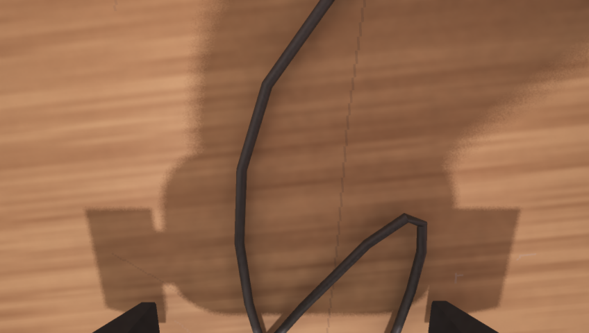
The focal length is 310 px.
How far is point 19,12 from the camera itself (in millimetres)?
85

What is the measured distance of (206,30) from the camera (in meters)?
0.086

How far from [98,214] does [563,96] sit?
0.486ft

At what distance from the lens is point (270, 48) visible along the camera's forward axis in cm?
8.8

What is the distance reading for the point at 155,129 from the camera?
0.309 feet

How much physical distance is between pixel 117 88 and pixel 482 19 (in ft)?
0.343

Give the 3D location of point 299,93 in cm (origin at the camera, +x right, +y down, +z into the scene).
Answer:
(0.2, -2.1, 9.1)

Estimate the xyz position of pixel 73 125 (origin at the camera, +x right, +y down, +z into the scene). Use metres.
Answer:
(-0.066, -0.012, 0.094)

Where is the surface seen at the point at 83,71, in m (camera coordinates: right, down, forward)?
(-0.060, -0.027, 0.089)

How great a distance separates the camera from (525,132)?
0.094 meters

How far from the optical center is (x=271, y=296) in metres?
0.112

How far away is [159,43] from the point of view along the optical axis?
0.286 ft

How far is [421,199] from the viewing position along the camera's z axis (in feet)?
0.331

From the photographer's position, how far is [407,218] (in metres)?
0.097
